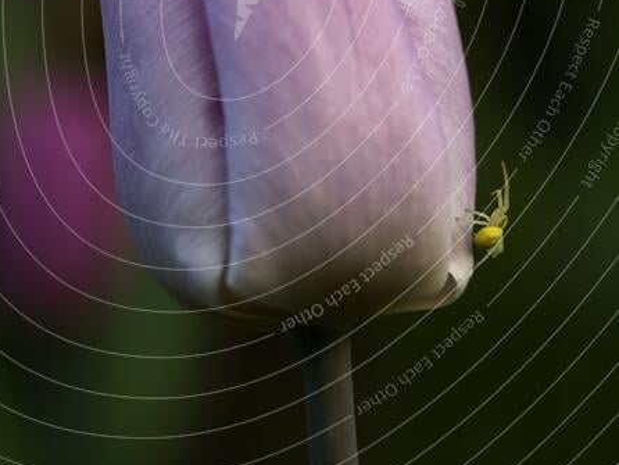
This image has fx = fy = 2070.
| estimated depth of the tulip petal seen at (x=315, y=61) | 226 mm. |
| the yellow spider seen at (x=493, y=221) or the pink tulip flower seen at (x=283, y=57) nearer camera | The pink tulip flower. |
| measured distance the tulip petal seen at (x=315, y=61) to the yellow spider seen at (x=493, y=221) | 47 mm. |
